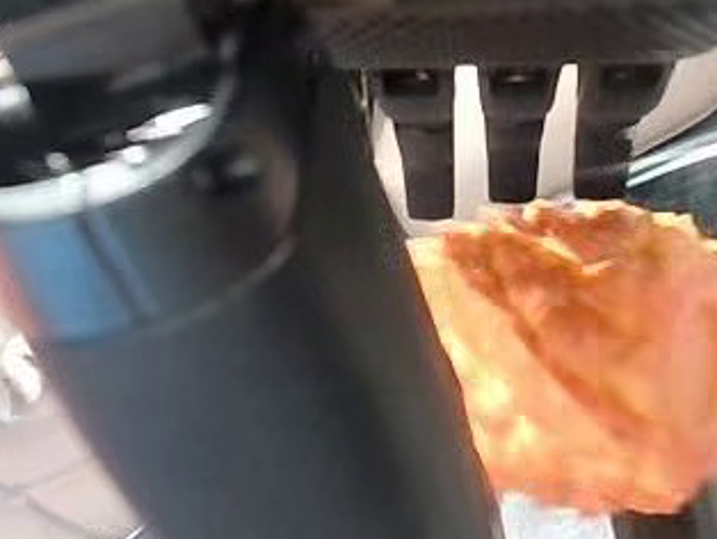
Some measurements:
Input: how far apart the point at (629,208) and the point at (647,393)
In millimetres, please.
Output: Approximately 34 millimetres.
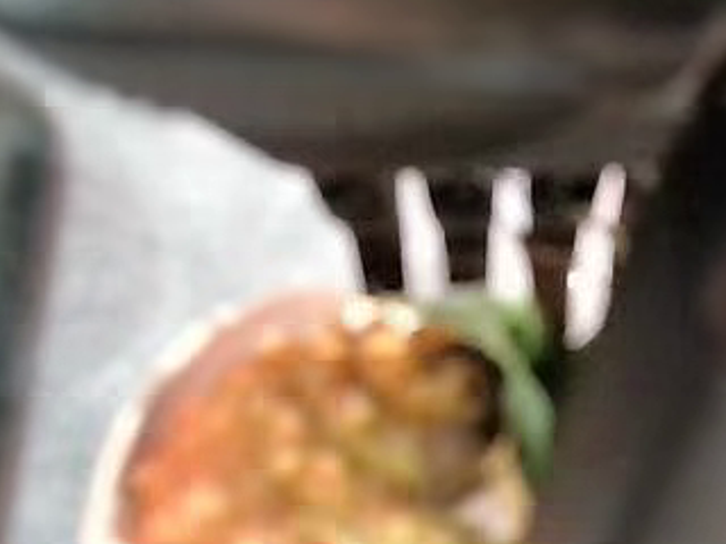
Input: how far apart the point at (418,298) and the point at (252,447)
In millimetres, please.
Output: Approximately 49 millimetres.
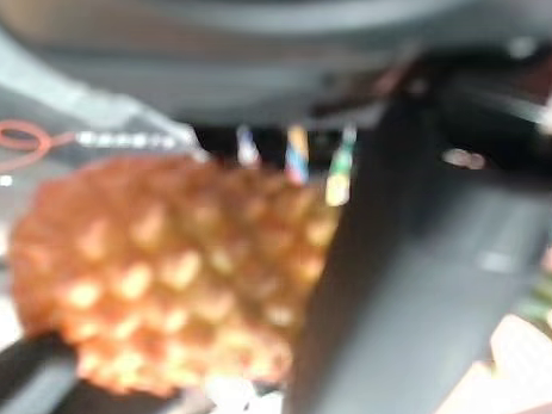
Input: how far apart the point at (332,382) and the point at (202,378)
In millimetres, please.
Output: Approximately 96 millimetres.
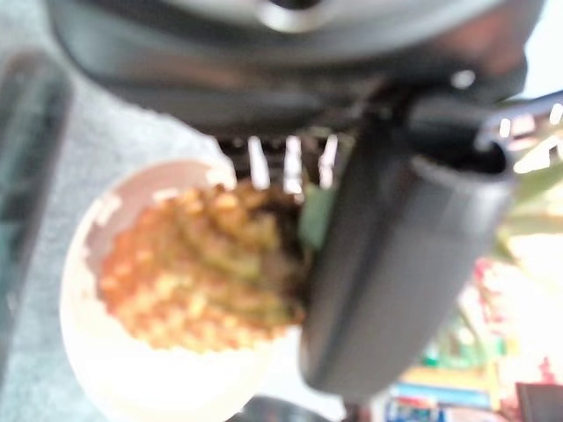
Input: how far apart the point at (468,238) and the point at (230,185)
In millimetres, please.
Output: Approximately 82 millimetres.
